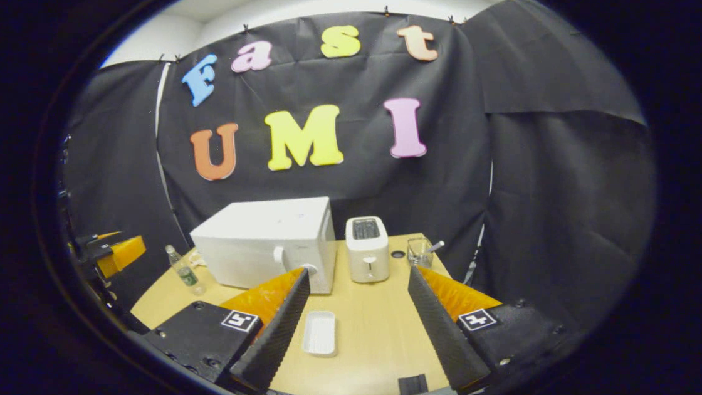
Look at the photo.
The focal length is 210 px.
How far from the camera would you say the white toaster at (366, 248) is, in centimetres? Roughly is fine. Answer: 53 centimetres
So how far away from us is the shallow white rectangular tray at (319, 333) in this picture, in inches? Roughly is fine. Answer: 15 inches
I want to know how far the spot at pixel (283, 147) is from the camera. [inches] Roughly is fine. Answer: 34 inches
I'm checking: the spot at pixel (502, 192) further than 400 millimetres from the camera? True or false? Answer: true
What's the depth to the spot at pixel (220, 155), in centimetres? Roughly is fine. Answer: 84 centimetres
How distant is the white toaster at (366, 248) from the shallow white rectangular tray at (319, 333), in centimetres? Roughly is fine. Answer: 29 centimetres
